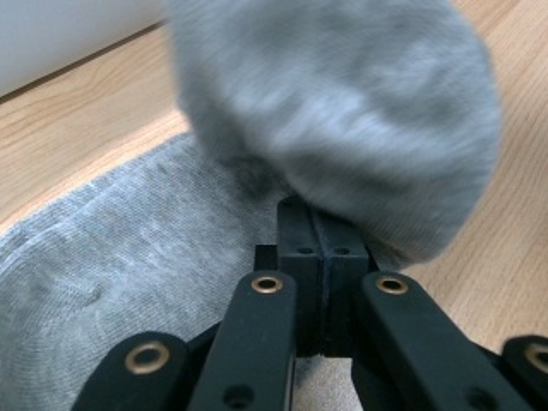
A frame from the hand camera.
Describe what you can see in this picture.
A black gripper with brass-coloured rings at its joints is holding a piece of soft grey knitted fabric that looks like a sock, with part of it lifted and blurred.
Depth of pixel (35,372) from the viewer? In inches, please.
The camera is 3.1in from pixel (35,372).
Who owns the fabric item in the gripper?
Can't tell from the photo.
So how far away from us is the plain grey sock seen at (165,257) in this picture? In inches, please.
Close to 3.8in.
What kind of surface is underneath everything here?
It is a light surface with a wood grain.
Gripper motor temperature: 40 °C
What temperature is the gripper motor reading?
The gripper motor is reading 40 °C.
